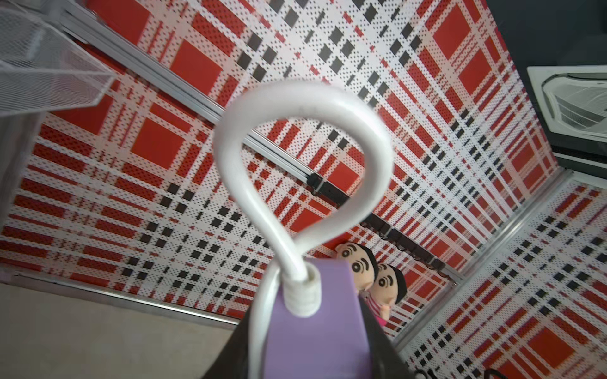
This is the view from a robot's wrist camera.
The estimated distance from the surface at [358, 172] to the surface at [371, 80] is 19.6 centimetres.
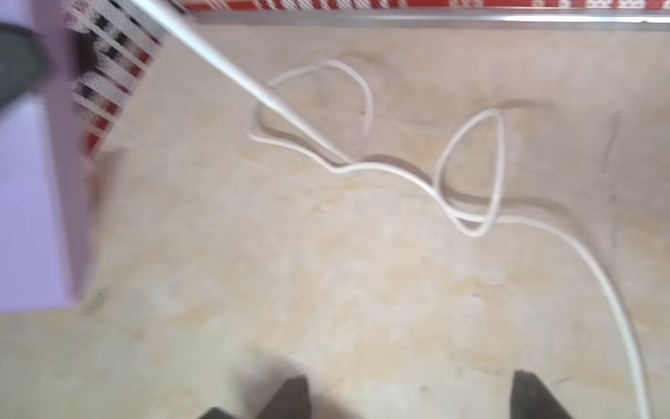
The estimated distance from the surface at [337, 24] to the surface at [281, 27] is 10.1 centimetres.
